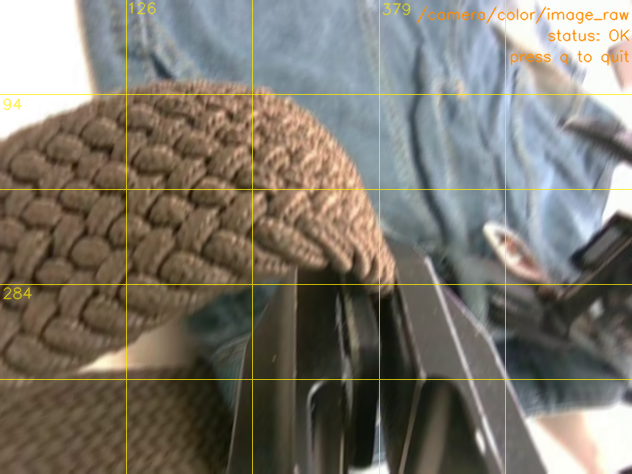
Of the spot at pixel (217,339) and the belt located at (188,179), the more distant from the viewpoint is the spot at pixel (217,339).
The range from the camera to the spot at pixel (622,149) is 161 millimetres.
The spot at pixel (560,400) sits 246 millimetres from the camera.
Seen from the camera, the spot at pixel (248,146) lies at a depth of 61 millimetres.
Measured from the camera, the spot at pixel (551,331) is 197 millimetres away.
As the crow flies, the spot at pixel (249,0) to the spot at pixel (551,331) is 211 millimetres.
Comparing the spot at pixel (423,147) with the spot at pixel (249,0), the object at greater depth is the spot at pixel (423,147).
